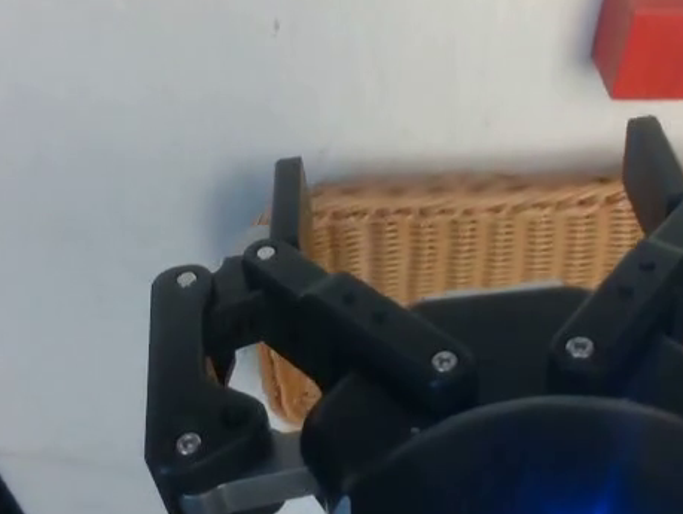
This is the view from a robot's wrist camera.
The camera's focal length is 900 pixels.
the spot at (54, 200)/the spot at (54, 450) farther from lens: The spot at (54, 450)
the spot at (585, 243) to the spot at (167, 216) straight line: 266 mm
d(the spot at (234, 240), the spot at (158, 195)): 57 mm
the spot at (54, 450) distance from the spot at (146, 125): 325 mm
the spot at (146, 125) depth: 531 mm
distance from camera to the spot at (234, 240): 587 mm
